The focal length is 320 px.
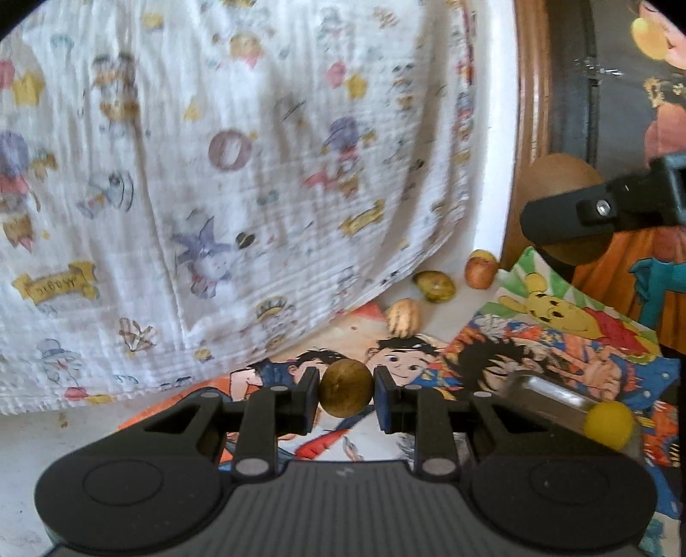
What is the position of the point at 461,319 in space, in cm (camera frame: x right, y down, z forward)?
(18.9, 3.6, 49.1)

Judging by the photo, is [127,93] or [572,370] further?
[572,370]

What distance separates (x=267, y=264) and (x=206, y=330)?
82mm

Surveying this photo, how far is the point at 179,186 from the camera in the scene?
0.207 metres

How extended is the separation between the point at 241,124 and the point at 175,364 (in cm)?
21.2

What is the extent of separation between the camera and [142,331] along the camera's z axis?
22.1cm

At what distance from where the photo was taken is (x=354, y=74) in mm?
267

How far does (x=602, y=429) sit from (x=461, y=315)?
311 millimetres

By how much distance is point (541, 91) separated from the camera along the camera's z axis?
0.454 meters

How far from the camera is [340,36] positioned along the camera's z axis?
23.8 centimetres

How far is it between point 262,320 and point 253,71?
8.96 inches

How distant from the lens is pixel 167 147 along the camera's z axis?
0.188m

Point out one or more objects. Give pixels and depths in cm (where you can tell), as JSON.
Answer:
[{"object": "small round olive-brown fruit", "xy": [346, 381], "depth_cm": 13.4}, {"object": "cartoon-printed mat", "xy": [424, 362], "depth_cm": 38.8}, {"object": "white cartoon-print cloth", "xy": [214, 171], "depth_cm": 22.0}, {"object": "metal tray", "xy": [544, 394], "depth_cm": 32.1}, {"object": "yellow ball-like fruit", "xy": [609, 424]}]

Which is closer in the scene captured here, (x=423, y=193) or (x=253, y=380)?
(x=253, y=380)

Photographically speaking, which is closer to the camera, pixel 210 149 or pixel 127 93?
pixel 127 93

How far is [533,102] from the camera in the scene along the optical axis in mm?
476

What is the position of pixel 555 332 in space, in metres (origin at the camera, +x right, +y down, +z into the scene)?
(0.327, 0.054, 0.416)

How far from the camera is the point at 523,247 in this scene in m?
0.611
